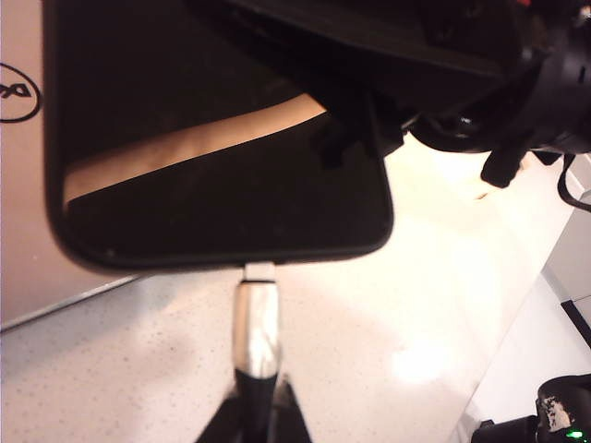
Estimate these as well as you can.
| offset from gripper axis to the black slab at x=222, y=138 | left 9mm, up 50mm |
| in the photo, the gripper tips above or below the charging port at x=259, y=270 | below |
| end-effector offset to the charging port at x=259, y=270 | left 0mm, up 26mm, forward 10mm |
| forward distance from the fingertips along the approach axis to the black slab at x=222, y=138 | 27mm |
